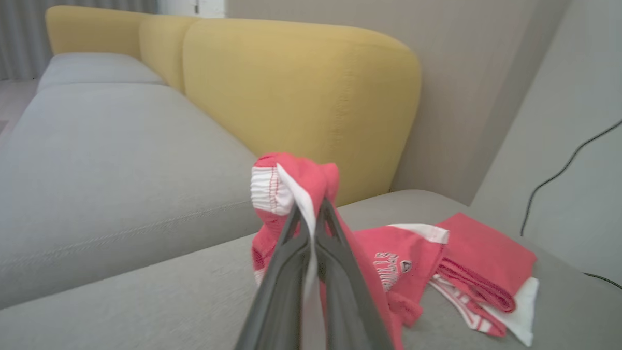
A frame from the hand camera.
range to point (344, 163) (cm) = 57.3
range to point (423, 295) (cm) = 30.2
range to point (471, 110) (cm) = 59.8
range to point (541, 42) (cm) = 57.6
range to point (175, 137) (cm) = 66.1
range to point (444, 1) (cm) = 60.0
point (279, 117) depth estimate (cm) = 64.7
